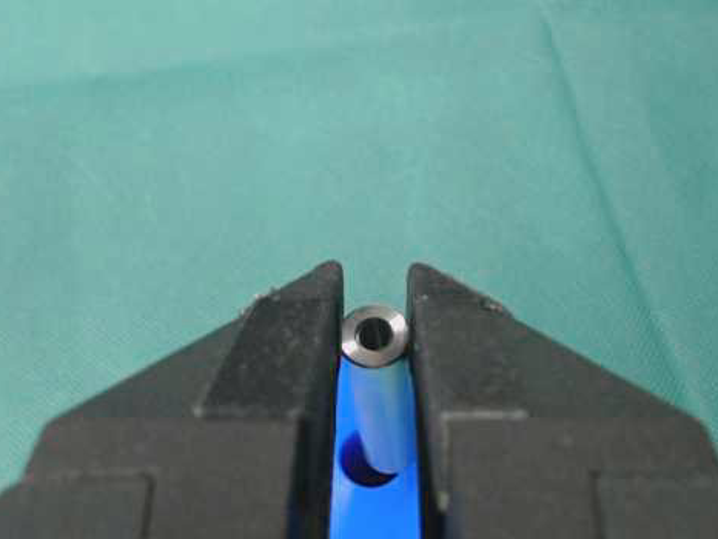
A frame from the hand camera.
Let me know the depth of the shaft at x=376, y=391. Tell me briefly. 155 mm.
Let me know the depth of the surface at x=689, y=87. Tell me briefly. 311 mm.
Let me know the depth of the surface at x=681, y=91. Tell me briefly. 311 mm.
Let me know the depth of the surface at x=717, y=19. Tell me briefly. 325 mm.
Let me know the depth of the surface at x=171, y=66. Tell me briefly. 328 mm.
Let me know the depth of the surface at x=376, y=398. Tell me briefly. 157 mm.
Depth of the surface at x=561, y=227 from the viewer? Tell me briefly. Its depth is about 288 mm.
